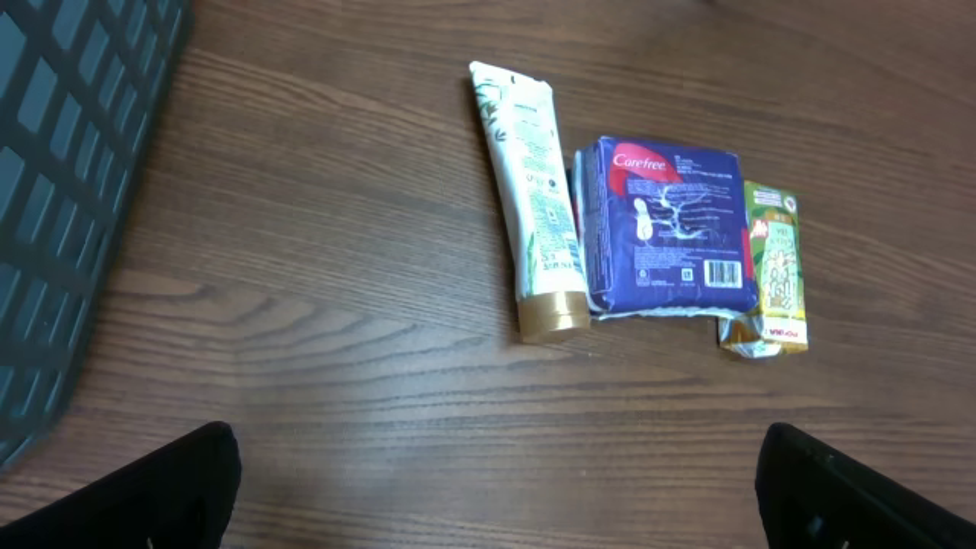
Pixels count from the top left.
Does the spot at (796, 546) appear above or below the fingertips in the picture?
below
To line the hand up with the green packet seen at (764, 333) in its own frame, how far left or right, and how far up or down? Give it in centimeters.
20.6 right; 13.0 down
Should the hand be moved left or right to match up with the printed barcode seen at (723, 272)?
right
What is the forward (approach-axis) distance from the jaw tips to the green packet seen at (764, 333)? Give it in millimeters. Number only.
243
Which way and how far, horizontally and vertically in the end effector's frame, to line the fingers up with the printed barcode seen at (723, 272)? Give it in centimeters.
16.5 right; 8.0 down
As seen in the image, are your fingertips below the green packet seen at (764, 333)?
yes
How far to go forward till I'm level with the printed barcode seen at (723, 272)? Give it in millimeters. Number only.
245
